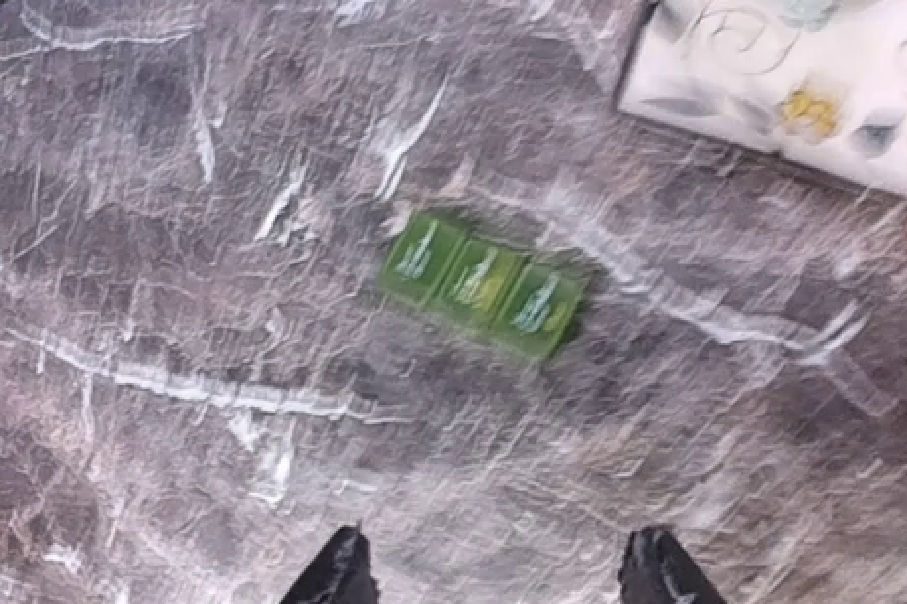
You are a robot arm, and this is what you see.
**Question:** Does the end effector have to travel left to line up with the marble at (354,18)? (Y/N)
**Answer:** Y

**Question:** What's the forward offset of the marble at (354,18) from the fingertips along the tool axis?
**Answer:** Something like 35.9 centimeters.

